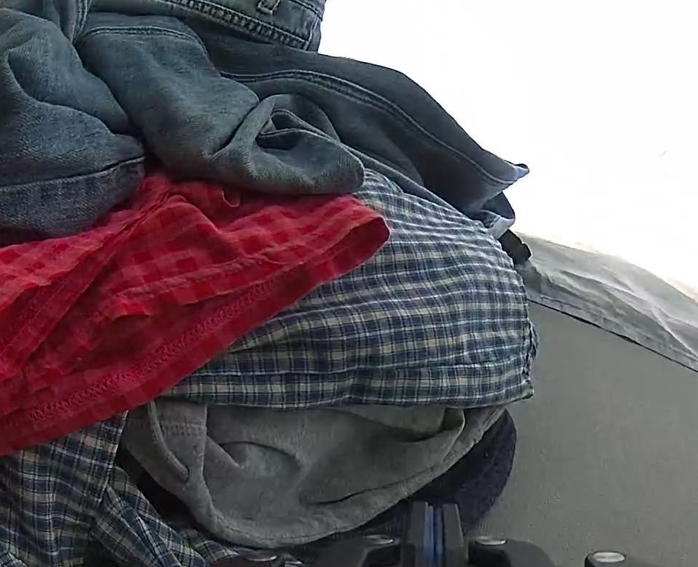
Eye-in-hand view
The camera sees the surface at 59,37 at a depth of 231 millimeters.
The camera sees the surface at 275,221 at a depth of 260 millimeters.
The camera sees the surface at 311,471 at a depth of 281 millimeters.
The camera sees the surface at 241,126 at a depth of 285 millimeters.
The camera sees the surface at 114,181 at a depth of 249 millimeters.
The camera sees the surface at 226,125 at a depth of 277 millimeters.
